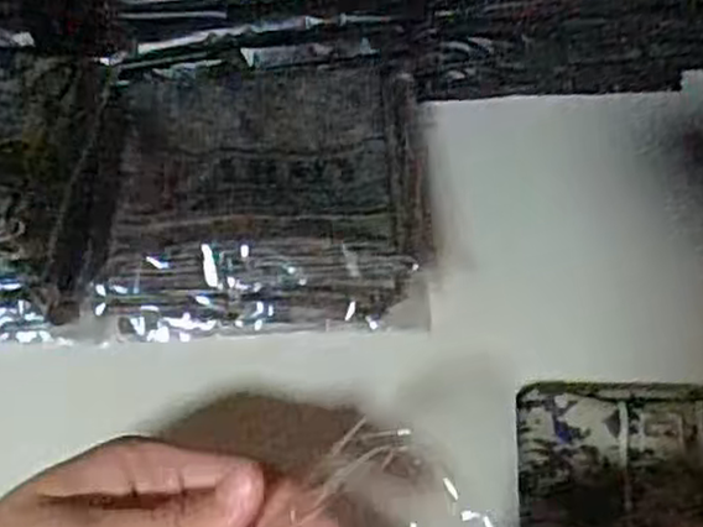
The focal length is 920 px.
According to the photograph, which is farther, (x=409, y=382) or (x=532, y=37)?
(x=532, y=37)

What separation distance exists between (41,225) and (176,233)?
0.171ft

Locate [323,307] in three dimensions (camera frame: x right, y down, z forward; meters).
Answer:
(-0.012, 0.018, 0.383)

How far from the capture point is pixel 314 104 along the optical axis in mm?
425

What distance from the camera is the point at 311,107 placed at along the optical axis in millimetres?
424

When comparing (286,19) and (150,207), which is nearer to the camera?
(150,207)

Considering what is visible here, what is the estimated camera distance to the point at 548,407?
36.0 cm

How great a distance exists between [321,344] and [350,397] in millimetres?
28

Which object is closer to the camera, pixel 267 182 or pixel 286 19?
pixel 267 182

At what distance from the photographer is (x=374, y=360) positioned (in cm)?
39.1

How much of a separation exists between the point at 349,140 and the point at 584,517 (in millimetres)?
189

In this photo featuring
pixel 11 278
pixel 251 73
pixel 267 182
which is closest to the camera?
pixel 11 278

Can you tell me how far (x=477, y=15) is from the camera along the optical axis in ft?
1.446

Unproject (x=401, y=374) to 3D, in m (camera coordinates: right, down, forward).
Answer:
(0.021, 0.047, 0.387)

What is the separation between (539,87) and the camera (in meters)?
0.462

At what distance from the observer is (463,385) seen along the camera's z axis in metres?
0.380

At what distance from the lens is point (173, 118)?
413 millimetres

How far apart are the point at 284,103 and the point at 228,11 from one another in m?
0.054

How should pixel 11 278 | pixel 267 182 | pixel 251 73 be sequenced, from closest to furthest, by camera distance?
pixel 11 278 < pixel 267 182 < pixel 251 73

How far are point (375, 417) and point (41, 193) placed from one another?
16.1 centimetres

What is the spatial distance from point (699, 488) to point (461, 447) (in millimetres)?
91

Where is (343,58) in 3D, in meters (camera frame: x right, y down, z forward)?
(-0.004, -0.099, 0.442)

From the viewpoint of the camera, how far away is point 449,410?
374mm
